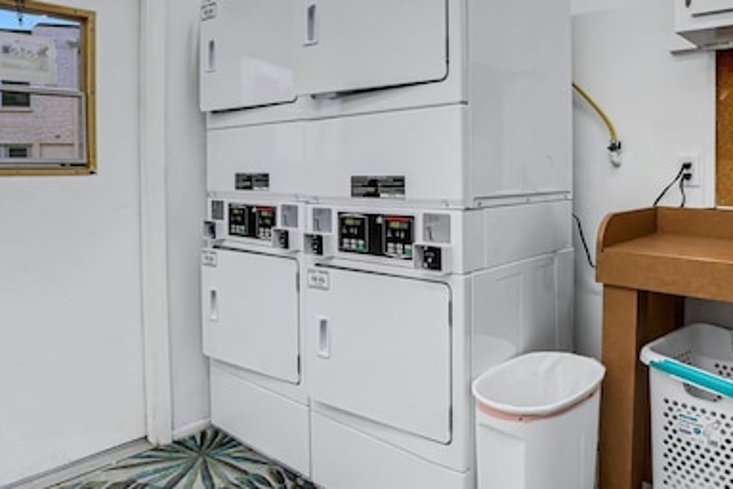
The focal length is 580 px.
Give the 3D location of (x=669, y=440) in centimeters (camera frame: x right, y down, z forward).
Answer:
(100, 64, 190)

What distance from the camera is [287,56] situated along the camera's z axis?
233 cm

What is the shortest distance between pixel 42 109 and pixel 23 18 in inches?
14.6

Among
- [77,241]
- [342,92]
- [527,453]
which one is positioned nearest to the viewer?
[527,453]

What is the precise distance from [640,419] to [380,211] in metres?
1.15

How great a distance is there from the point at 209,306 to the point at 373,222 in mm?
1188

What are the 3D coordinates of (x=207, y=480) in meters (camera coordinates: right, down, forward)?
(-0.66, 0.97, 2.59)

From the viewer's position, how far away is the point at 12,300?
2.48m

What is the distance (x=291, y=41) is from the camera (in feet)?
7.53

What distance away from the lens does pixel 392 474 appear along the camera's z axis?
212cm

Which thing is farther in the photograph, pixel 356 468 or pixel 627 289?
pixel 356 468

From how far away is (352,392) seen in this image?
220 cm

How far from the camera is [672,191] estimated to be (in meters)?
2.29

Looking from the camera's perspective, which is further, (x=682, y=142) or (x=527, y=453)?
(x=682, y=142)

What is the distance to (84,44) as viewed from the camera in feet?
8.33

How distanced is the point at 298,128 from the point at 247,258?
2.17ft

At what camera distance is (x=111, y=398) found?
2808 mm

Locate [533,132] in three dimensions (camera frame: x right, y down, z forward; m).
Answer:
(0.63, -0.42, 2.08)

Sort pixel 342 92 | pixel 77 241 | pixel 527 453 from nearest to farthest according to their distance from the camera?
pixel 527 453 → pixel 342 92 → pixel 77 241

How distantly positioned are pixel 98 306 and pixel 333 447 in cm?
125

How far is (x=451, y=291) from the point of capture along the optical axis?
185cm

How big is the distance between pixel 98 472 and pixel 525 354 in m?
1.89
